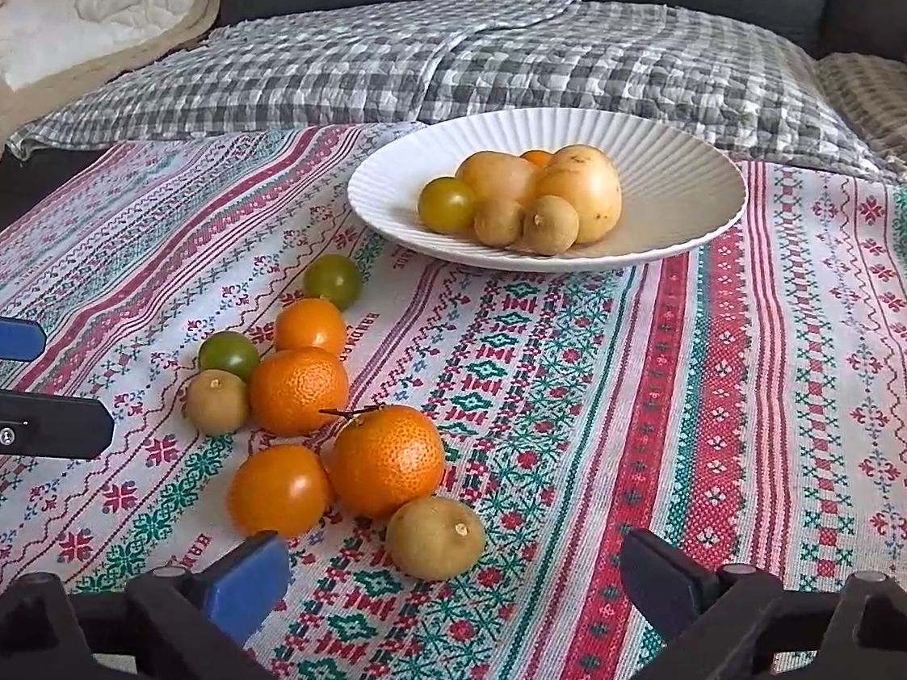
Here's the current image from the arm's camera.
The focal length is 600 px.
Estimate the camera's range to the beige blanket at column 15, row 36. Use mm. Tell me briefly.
836 mm, roughly.
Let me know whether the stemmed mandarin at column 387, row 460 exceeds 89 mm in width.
No.
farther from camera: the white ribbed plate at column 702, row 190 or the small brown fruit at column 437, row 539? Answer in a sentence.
My answer is the white ribbed plate.
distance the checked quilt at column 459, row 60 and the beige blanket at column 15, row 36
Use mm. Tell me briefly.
Approximately 1110 mm.
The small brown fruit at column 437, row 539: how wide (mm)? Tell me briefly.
About 29 mm across.
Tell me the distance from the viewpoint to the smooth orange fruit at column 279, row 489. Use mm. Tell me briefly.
Estimated at 180 mm.
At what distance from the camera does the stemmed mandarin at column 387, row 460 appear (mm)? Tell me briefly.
About 179 mm.
